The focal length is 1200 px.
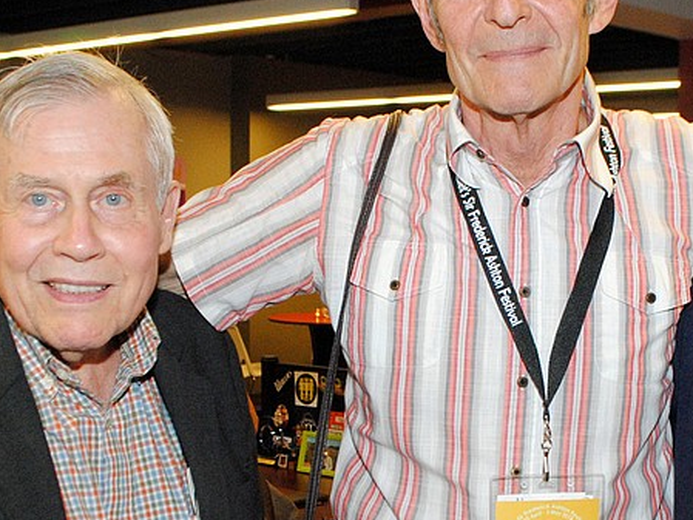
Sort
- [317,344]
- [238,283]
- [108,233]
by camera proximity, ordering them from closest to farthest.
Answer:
[108,233], [238,283], [317,344]

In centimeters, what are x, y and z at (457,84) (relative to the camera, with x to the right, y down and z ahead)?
(18, -27, 190)

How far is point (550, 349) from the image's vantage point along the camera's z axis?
184 cm

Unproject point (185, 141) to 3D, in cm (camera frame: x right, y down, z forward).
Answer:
(-202, -149, 1558)

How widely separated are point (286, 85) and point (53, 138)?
15.0 m

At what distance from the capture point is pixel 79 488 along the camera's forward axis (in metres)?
1.65

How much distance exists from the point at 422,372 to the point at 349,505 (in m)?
0.29

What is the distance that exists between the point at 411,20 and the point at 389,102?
12.0 ft

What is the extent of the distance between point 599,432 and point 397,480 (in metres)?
0.33

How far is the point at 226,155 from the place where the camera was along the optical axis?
1633cm

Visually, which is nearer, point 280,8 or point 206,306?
point 206,306

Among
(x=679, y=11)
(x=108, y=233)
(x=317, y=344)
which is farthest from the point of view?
(x=679, y=11)

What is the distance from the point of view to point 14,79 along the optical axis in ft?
5.50

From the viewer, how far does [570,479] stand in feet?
5.79

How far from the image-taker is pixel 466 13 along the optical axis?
187cm

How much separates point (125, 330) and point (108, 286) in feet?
0.38

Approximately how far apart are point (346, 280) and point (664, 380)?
535 millimetres

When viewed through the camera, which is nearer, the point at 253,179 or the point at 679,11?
the point at 253,179

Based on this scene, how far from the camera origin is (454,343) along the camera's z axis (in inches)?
72.8

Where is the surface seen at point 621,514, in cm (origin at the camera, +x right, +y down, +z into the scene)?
(42, 39, 181)

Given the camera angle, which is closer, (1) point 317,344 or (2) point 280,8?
(1) point 317,344

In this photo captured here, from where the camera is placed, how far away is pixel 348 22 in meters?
12.1

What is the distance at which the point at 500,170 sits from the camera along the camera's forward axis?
1932 millimetres
